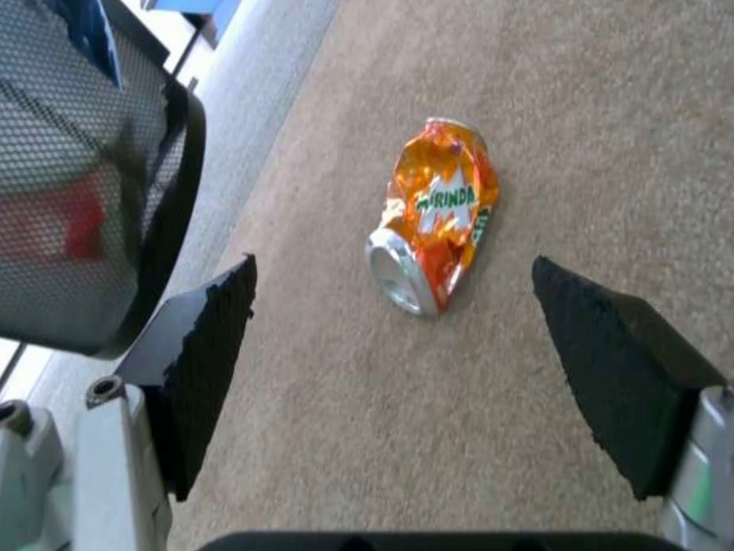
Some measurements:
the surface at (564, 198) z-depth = 25 cm
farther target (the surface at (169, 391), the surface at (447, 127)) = the surface at (447, 127)
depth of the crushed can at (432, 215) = 28 cm
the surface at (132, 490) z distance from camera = 6 cm
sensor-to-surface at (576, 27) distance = 29 cm
